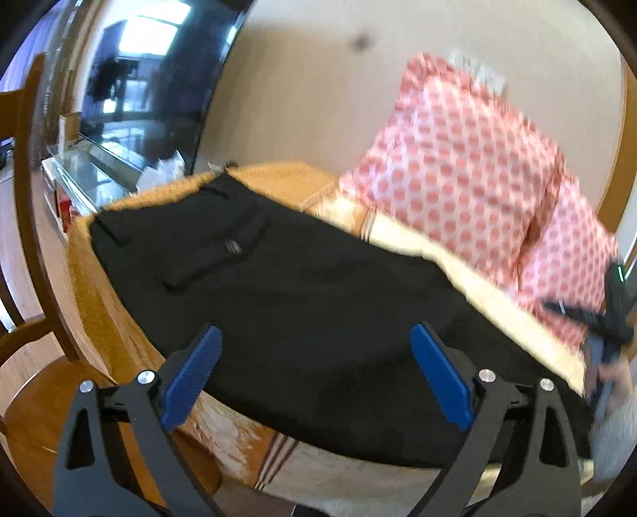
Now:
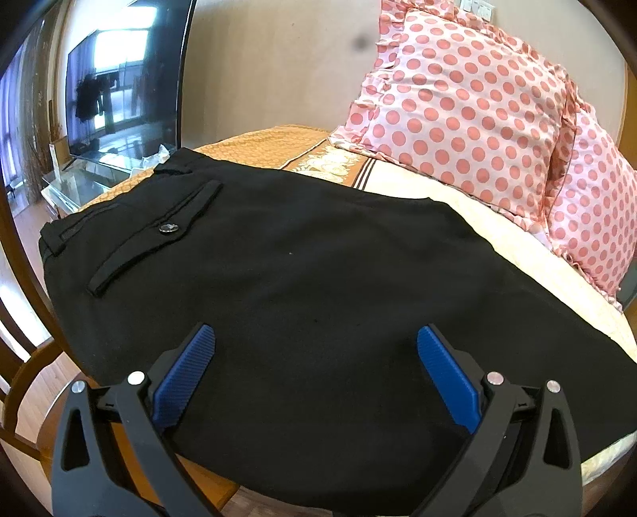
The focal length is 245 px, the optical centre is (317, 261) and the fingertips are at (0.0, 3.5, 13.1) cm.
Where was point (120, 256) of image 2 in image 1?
[196, 259]
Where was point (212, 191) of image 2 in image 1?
[264, 220]
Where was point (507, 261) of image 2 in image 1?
[475, 310]
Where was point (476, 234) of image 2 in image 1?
[452, 287]
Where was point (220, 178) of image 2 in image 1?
[264, 208]
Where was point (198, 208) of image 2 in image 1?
[254, 232]
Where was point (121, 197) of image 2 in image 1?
[173, 203]
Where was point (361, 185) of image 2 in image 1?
[366, 233]
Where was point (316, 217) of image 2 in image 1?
[344, 259]
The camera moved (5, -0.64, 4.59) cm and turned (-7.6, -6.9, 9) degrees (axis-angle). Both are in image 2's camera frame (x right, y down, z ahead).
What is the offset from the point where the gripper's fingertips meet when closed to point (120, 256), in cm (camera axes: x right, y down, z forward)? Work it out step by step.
Match in image 1: (196, 259)
Lens distortion: too large to triangulate
Estimated depth: about 10.6 cm
Right of the camera: about -11.2 cm
Down from the camera: about -0.3 cm
From the fingertips = (right, down, depth) - fingertips = (-11.2, -0.3, 10.6) - (0.0, 3.5, 13.1) = (-11.2, -3.8, -2.5) cm
Is that point where the fingertips would close? no
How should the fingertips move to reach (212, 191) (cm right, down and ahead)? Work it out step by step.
Match in image 1: (264, 220)
Lens distortion: too large to triangulate
Estimated depth: about 17.2 cm
Right of the camera: about -8.1 cm
Down from the camera: about -5.4 cm
From the fingertips = (right, down, depth) - fingertips = (-8.1, -5.4, 17.2) - (0.0, 3.5, 13.1) = (-8.1, -8.9, 4.1) cm
Is that point where the fingertips would close? no
